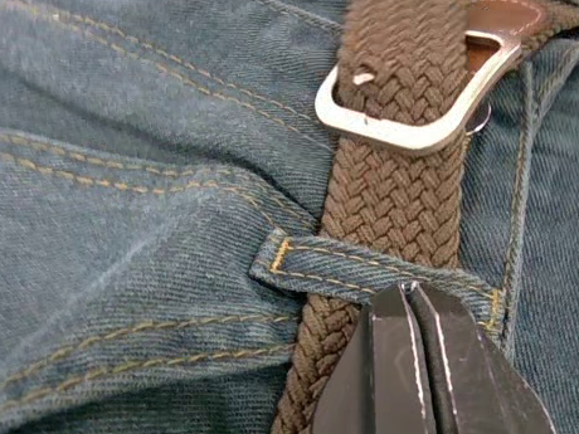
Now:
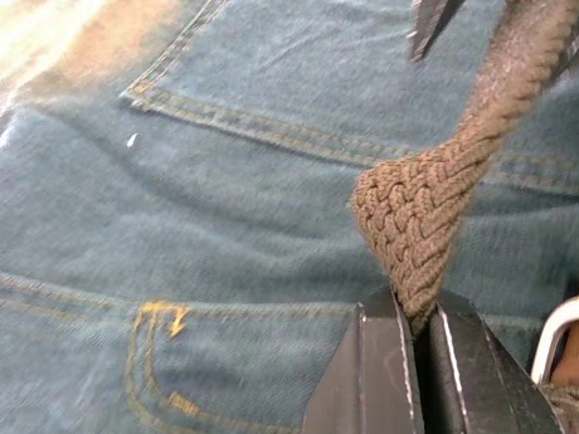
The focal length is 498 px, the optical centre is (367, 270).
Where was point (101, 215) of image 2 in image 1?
out of view
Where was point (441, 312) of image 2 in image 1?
on the gripper
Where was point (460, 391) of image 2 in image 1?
on the gripper
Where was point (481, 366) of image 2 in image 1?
on the gripper
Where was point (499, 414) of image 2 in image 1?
on the gripper
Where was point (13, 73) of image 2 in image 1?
out of view
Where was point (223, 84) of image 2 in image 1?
out of view
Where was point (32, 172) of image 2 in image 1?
out of view
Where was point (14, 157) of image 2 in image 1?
out of view
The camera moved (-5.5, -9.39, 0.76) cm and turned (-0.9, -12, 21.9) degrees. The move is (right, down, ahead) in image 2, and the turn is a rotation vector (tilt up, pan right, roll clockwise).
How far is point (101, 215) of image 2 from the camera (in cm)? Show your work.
Same point in image 1: out of view, so can't triangulate
Depth by eye ≈ 18.3 cm
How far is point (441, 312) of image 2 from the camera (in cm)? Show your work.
Same point in image 1: it moves with the camera, so can't triangulate
Depth by eye ≈ 7.7 cm
